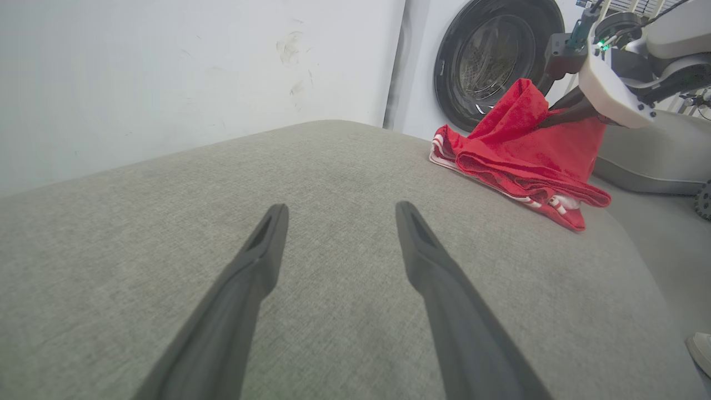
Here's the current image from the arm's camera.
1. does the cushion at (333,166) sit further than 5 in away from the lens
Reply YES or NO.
YES
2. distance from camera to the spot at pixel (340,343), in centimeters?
About 12.8 cm
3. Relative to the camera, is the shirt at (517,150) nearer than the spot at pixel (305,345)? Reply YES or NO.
NO
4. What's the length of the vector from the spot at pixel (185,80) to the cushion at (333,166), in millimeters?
About 365 mm
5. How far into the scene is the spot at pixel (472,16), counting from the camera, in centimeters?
About 93.6 cm
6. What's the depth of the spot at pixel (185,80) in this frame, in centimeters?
About 47.6 cm
